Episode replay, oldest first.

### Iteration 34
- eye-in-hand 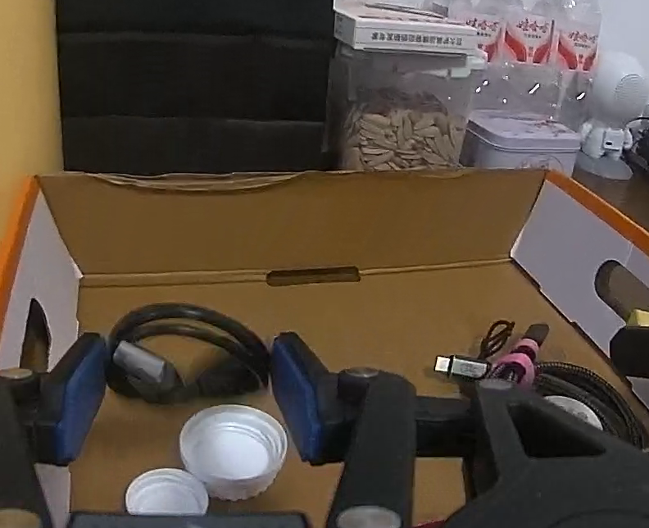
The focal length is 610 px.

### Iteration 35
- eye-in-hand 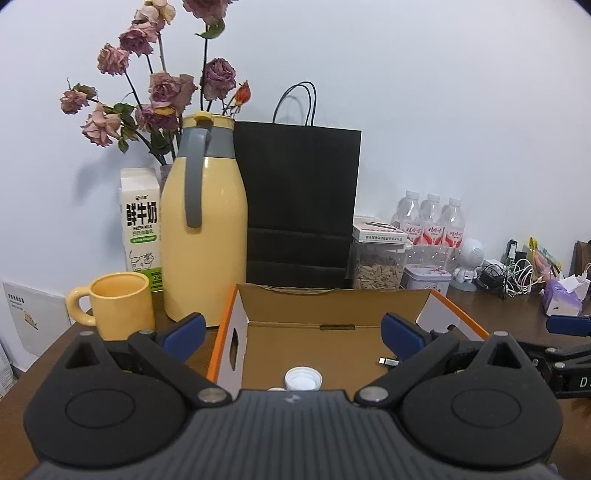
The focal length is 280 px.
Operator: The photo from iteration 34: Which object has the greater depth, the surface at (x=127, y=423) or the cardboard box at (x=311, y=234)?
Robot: the cardboard box at (x=311, y=234)
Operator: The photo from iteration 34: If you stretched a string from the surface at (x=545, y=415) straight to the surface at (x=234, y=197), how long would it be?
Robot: 259 mm
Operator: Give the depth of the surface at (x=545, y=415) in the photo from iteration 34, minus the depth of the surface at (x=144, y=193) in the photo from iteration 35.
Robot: -330 mm
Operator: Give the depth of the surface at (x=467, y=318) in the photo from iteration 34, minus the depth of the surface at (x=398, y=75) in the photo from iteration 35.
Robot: -175 mm
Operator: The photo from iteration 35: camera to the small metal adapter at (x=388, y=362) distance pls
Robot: 324 mm
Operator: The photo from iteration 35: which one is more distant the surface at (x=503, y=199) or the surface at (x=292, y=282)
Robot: the surface at (x=503, y=199)
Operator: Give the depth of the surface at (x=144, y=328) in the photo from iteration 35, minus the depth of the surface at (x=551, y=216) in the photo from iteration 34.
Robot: -54 mm
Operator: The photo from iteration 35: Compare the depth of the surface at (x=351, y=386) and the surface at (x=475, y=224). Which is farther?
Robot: the surface at (x=475, y=224)
